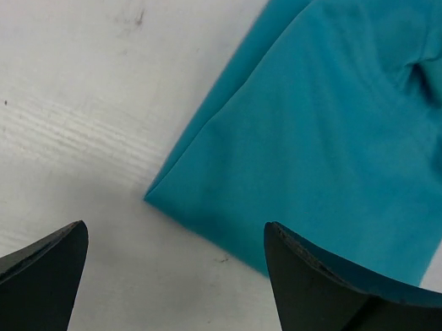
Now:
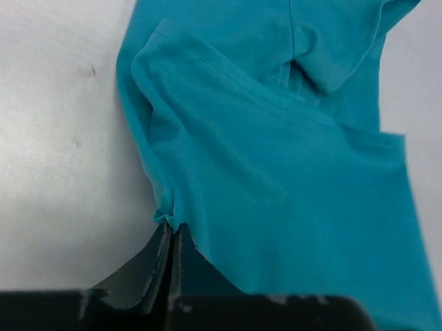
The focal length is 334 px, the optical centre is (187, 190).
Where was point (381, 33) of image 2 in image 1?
out of view
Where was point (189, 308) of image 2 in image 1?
on the gripper
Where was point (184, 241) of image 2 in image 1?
on the gripper
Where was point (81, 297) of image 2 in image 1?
on the gripper
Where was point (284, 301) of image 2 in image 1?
on the gripper
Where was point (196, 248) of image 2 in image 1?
on the gripper
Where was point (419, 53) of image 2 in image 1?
out of view
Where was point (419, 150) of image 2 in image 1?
out of view
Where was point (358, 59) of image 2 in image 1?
out of view
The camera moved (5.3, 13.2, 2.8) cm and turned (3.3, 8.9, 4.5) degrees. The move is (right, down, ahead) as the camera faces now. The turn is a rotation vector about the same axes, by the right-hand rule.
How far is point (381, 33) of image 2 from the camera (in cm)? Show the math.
Match in image 1: out of view, so can't triangulate
Estimated depth ~ 29.6 cm
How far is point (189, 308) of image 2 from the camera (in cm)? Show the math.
Match in image 1: it moves with the camera, so can't triangulate
Estimated depth ~ 3.2 cm
